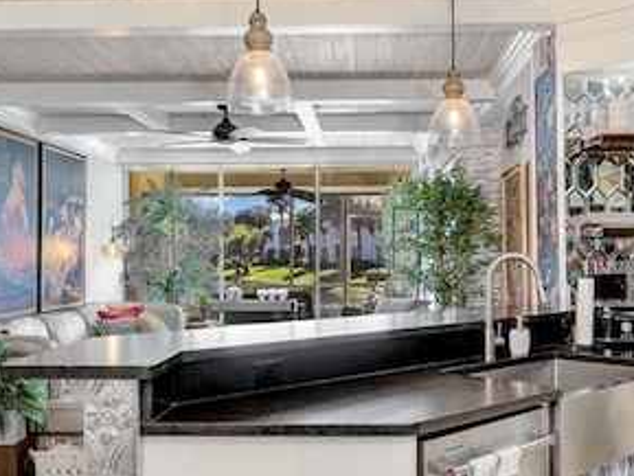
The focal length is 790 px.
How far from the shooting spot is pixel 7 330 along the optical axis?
5.85 meters

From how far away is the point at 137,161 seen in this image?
1022 cm

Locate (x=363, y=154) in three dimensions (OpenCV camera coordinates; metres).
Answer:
(0.57, -1.02, 9.71)

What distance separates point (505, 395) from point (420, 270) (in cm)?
510

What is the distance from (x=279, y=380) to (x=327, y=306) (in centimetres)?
749

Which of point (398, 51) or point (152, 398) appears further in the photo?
point (398, 51)

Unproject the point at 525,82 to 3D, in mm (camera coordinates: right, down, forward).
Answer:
(1369, -1021, 5169)

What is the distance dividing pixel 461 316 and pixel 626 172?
1352 millimetres

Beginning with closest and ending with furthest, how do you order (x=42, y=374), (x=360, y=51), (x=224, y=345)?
(x=42, y=374) < (x=224, y=345) < (x=360, y=51)

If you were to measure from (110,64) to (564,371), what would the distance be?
390cm

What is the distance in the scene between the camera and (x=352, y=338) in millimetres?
2782

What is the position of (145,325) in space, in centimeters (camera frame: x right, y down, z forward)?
(-144, 74, 677)

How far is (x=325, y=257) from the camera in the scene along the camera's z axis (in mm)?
10065

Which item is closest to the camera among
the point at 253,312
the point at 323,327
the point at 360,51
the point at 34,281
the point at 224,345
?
the point at 224,345

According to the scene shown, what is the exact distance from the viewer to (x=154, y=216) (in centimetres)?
987

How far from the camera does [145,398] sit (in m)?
2.11

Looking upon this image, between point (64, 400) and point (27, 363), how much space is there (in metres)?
2.80

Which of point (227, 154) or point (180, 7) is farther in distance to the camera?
point (227, 154)

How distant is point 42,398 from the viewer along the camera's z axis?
461cm

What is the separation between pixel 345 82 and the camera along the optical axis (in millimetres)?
6304

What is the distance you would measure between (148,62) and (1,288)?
2.47m

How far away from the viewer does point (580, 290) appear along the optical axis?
3625mm

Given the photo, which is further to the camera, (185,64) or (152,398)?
(185,64)
